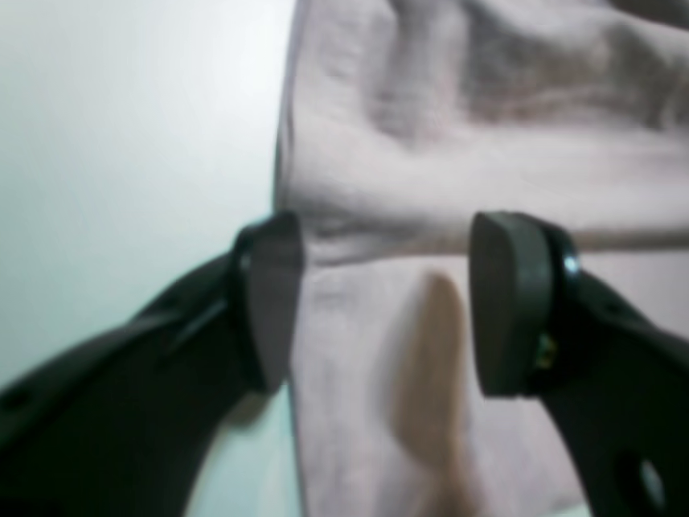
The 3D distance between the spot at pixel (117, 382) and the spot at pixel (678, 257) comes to 17.6 cm.
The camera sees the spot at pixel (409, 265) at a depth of 12.4 cm.
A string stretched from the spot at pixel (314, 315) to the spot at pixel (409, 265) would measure 3.0 cm.
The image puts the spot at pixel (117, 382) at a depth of 6.5 cm.
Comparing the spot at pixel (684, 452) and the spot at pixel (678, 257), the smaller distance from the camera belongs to the spot at pixel (684, 452).
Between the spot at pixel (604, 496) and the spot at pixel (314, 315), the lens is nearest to the spot at pixel (604, 496).
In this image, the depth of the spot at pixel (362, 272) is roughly 12.3 cm.
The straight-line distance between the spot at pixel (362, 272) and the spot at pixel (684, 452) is 8.3 cm.
